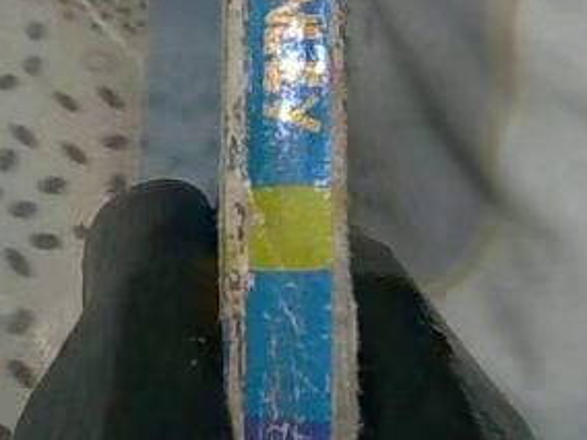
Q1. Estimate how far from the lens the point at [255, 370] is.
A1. I'd estimate 6.2 cm.

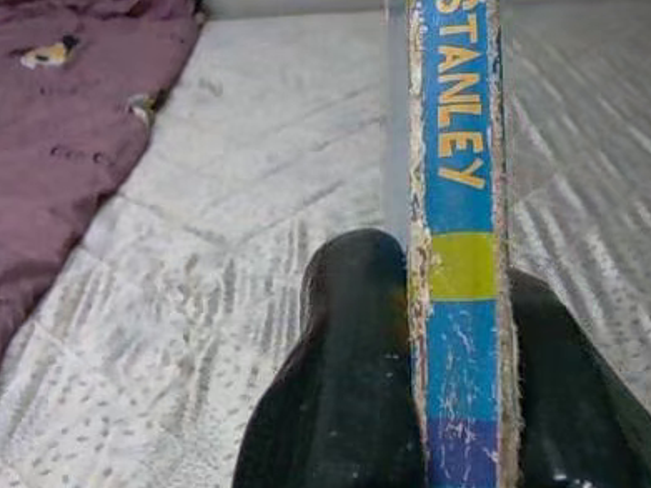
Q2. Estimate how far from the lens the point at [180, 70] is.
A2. I'd estimate 118.4 cm.

